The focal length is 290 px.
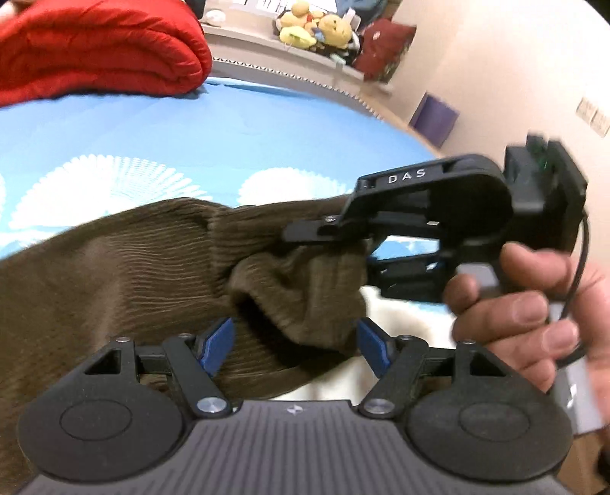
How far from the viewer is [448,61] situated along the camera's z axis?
109.1 cm

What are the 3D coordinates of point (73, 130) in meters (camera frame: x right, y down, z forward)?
(-0.365, -0.201, 0.318)

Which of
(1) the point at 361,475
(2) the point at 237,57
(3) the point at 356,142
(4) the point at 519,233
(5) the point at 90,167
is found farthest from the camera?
(2) the point at 237,57

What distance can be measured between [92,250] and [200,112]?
412 millimetres

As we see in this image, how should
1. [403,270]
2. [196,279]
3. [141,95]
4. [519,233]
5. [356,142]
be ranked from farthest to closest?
[356,142]
[141,95]
[196,279]
[403,270]
[519,233]

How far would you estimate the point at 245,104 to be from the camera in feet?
2.025

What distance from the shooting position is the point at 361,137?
2.432 ft

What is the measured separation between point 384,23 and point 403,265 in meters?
1.481

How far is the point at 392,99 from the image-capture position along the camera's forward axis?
1.277 meters

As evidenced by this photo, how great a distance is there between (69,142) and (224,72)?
0.644m

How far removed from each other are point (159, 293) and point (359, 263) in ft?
0.506

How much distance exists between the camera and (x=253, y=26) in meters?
0.969

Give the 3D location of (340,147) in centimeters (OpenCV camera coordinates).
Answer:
(9.9, -24.6, 62.0)

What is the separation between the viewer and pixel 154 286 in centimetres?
20.8

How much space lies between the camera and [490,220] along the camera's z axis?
0.410 feet

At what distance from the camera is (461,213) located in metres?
0.130

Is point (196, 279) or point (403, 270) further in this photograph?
point (196, 279)

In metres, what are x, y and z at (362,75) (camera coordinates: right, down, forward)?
(0.311, -0.855, 1.136)

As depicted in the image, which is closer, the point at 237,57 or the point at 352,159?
the point at 352,159

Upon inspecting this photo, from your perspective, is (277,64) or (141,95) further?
(277,64)

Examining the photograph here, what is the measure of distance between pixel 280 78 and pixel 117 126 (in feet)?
2.489

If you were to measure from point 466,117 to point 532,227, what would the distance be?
1.379 metres

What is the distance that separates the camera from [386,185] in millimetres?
136
